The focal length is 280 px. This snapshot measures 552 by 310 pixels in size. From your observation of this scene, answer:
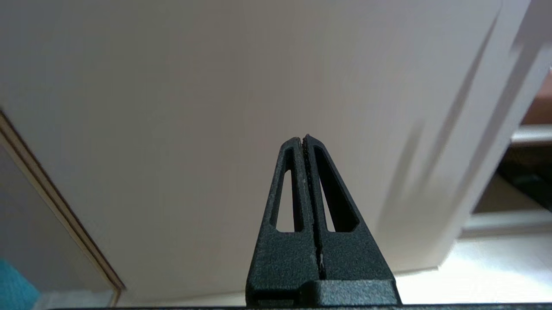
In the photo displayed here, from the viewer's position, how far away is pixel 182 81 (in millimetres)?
459

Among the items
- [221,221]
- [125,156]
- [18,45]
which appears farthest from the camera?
[221,221]

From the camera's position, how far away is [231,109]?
49.8 centimetres

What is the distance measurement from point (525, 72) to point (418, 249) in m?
0.53

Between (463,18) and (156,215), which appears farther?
(156,215)

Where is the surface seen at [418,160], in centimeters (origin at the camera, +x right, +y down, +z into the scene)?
(30.8, 0.1, 61.4)

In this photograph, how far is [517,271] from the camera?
883 mm

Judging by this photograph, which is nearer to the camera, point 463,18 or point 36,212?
point 463,18

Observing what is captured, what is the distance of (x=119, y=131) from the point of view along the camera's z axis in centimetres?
50.4

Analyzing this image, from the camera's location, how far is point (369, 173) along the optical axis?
0.62m

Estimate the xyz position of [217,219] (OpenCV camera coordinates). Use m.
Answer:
(-0.139, 0.138, 0.660)

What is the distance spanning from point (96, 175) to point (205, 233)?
271mm

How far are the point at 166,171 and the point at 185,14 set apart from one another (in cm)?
29.8

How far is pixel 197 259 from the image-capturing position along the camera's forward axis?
2.454 feet

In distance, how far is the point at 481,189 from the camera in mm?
682

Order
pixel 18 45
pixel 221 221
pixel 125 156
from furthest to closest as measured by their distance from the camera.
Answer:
pixel 221 221 > pixel 125 156 > pixel 18 45

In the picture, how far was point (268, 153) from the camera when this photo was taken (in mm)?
562

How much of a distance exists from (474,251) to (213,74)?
3.265ft

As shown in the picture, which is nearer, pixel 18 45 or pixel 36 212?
pixel 18 45

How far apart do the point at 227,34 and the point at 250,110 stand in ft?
0.43

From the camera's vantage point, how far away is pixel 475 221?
0.95 meters

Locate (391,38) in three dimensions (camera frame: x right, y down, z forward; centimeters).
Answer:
(18.3, -19.7, 45.0)

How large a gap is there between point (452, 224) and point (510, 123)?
309mm
